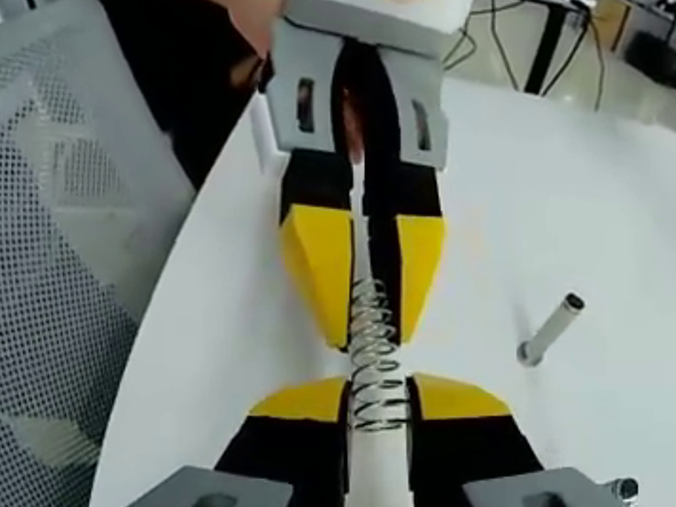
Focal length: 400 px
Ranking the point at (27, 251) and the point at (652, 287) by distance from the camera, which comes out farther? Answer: the point at (652, 287)
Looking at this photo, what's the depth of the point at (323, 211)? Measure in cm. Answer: approximately 13.6 cm
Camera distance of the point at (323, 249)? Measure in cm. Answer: approximately 13.2 cm
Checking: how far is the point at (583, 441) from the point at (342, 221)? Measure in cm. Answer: approximately 18.4 cm
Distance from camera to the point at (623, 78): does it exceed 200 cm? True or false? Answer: true
